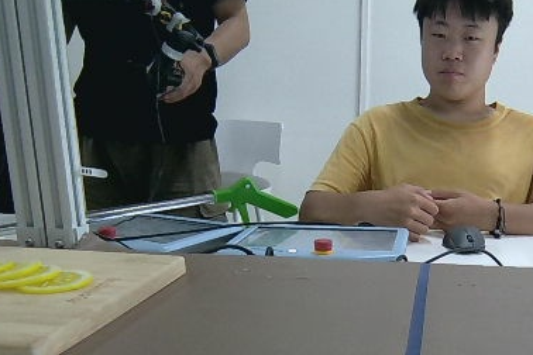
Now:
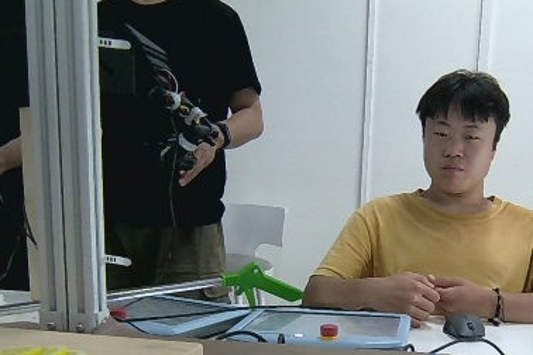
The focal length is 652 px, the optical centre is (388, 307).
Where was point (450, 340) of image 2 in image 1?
[446, 251]
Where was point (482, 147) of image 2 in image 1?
[483, 48]
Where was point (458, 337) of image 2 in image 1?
[457, 249]
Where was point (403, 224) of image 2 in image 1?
[401, 135]
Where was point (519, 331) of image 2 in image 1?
[520, 243]
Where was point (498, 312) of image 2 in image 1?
[499, 223]
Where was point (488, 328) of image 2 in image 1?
[488, 241]
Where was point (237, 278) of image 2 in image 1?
[229, 194]
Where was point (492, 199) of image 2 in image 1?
[495, 106]
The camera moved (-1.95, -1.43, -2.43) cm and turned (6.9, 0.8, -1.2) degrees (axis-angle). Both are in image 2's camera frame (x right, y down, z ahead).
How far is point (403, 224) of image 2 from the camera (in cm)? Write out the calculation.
Same point in image 1: (401, 135)
Lens distortion: small
Corrected for the turn = (401, 135) rotated by (-6.9, -0.8, 1.2) degrees = (394, 217)
Disparity in x = 394 - 403 = -9 px, too small to triangulate
Estimated depth ≈ 154.3 cm
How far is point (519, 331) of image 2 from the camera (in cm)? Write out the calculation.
Same point in image 1: (520, 243)
Lens distortion: small
Corrected for the turn = (520, 243) rotated by (-6.9, -0.8, 1.2) degrees = (510, 324)
Disparity in x = 510 - 519 = -9 px, too small to triangulate
Estimated depth ≈ 130.0 cm
